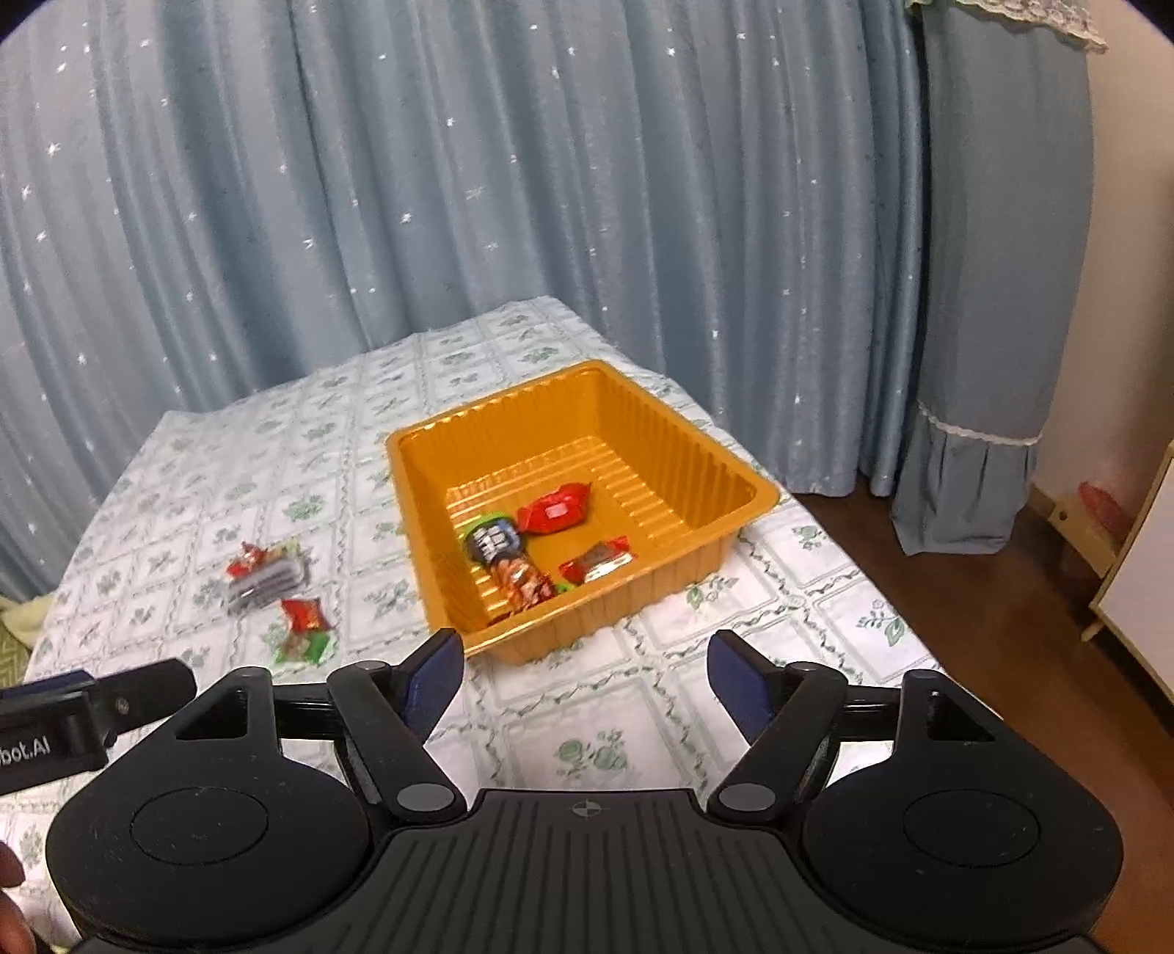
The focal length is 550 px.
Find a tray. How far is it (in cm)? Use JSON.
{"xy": [661, 470], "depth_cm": 43.3}
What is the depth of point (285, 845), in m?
0.044
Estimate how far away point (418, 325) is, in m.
0.959
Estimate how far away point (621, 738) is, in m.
0.284
